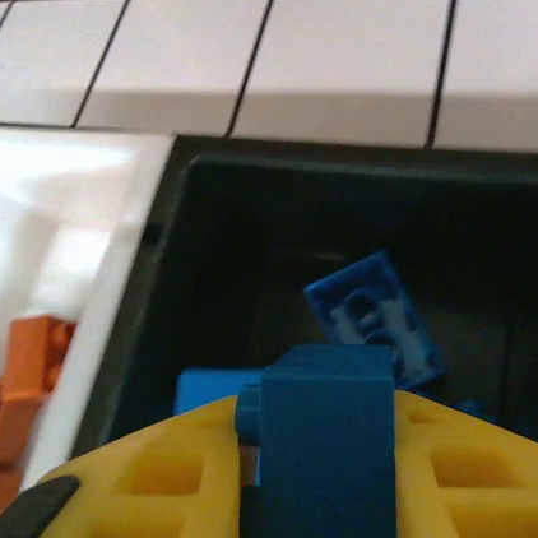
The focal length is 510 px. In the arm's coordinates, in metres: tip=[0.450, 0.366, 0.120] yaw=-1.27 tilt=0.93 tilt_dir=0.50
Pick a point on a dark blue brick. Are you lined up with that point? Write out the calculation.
Dark blue brick: at (325, 430)
Going straight down, the gripper lands at: (314, 423)
Gap right in the image ≈ 0.009 m
Gap up in the image ≈ -0.004 m
Image right, in the arm's axes = (cos(yaw), sin(yaw)) = (cos(-1.27), sin(-1.27)) = (0.296, -0.955)
Image up, in the arm's axes = (-sin(yaw), cos(yaw)) = (0.955, 0.296)
Move = gap right × image right + gap up × image up = 0.009 × (0.296, -0.955) + (-0.004) × (0.955, 0.296) = (-0.001, -0.010) m
Target = tip + move = (0.450, 0.366) + (-0.001, -0.010) = (0.449, 0.356) m
Distance to move = √((-0.001)² + (-0.010)²) = 0.010 m
Lined up (within 0.02 m)? 0.010 < 0.02, so yes
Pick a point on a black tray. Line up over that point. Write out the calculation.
Black tray: at (366, 156)
Going straight down, the gripper lands at: (314, 423)
Gap right in the image ≈ 0.011 m
Gap up in the image ≈ 0.071 m
Image right, in the arm's axes = (cos(yaw), sin(yaw)) = (cos(-1.27), sin(-1.27)) = (0.296, -0.955)
Image up, in the arm's axes = (-sin(yaw), cos(yaw)) = (0.955, 0.296)
Move = gap right × image right + gap up × image up = 0.011 × (0.296, -0.955) + 0.071 × (0.955, 0.296) = (0.071, 0.011) m
Target = tip + move = (0.450, 0.366) + (0.071, 0.011) = (0.521, 0.377) m
Distance to move = √(0.071² + 0.011²) = 0.072 m
Lined up already (within 0.02 m)? 0.072 ≥ 0.02, so no
